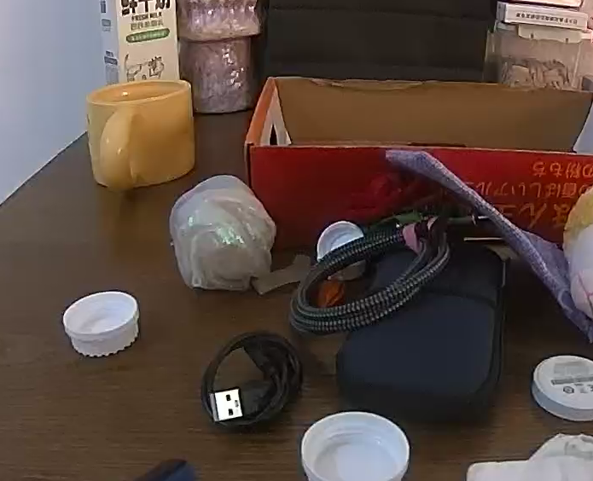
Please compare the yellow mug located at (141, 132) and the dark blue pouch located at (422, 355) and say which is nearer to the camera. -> From the camera's viewpoint, the closer of the yellow mug located at (141, 132) and the dark blue pouch located at (422, 355) is the dark blue pouch.
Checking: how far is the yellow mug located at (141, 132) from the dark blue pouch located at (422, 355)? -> Measured in 3D, the distance from the yellow mug located at (141, 132) to the dark blue pouch located at (422, 355) is 34.3 centimeters.
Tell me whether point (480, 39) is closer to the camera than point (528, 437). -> no
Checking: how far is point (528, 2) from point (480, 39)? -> In the real scene, point (528, 2) and point (480, 39) are separated by 7.3 centimeters, point to point.
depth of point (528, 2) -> Point (528, 2) lies at roughly 65.8 centimeters from the camera.
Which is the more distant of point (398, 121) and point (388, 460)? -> When point (398, 121) and point (388, 460) are compared by camera distance, the farther is point (398, 121).
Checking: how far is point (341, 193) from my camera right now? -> The distance from the camera to point (341, 193) comes out to 40.3 centimeters.
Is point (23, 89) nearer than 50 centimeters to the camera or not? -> no
